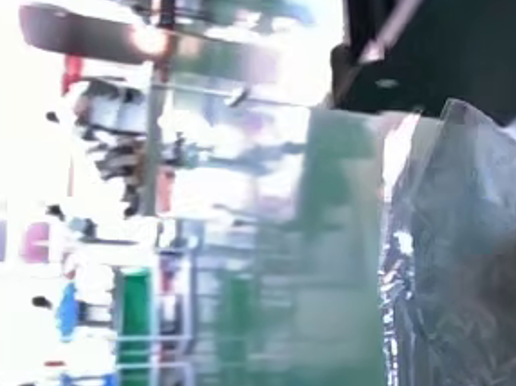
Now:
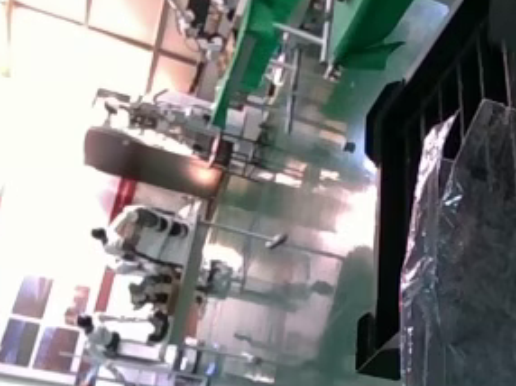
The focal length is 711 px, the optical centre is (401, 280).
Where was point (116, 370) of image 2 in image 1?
[97, 255]
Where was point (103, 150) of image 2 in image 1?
[40, 26]
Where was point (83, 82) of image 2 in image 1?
out of view
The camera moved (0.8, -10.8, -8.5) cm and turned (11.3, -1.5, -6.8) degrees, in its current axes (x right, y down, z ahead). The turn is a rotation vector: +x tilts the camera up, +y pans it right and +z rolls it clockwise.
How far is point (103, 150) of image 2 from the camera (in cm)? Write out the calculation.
In image 1: (40, 26)
Lens distortion: small
With the camera's turn undone = (40, 26) rotated by (-11.3, 1.5, 6.8) degrees = (104, 141)
Disparity in y = 141 - 150 = -9 px, too small to triangulate
Depth ~ 693.1 cm
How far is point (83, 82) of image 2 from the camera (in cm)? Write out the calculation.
In image 1: out of view, so can't triangulate
Depth ~ 754.0 cm
